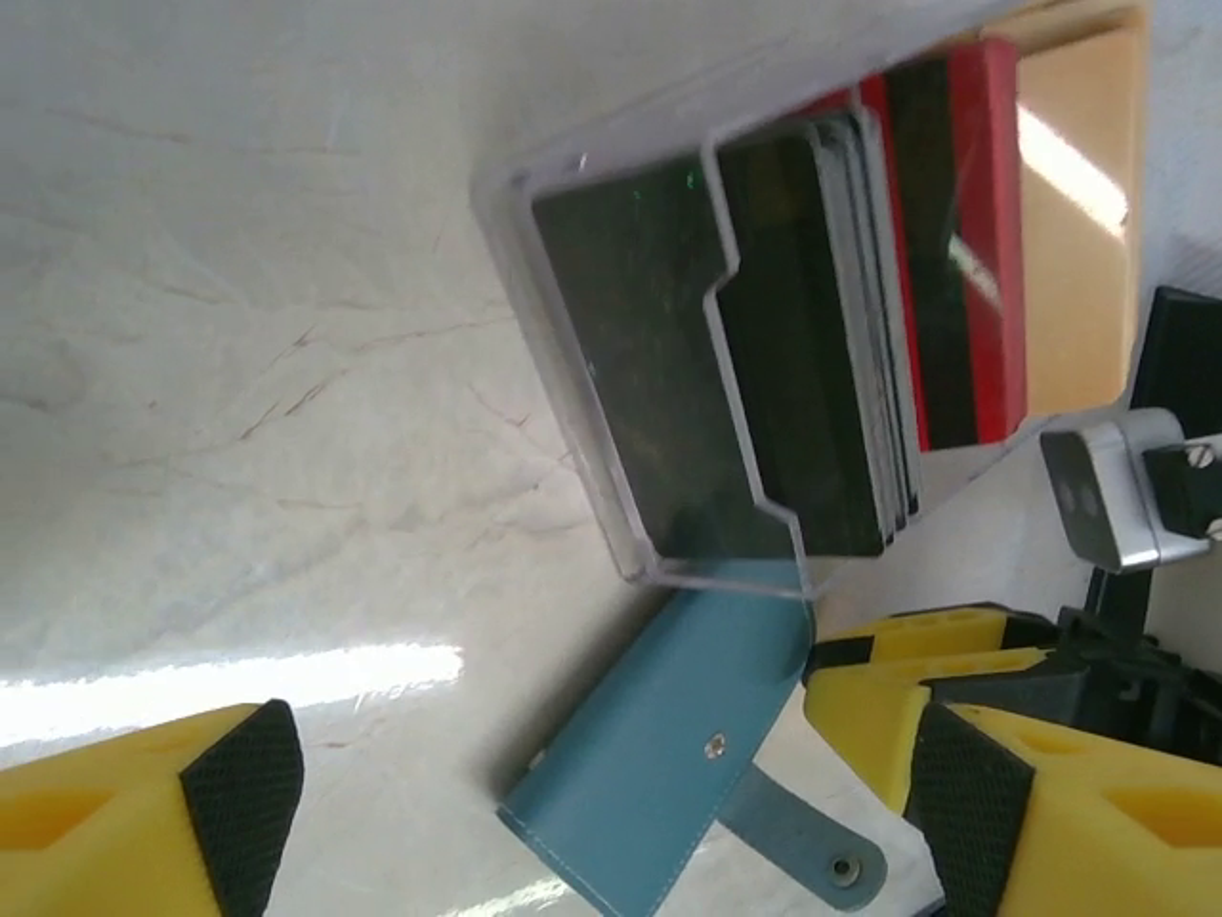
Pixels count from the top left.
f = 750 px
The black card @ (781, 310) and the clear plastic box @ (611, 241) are 3.5 cm apart.
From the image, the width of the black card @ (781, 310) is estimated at 2.1 cm.
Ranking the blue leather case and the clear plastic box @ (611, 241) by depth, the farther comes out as the blue leather case.
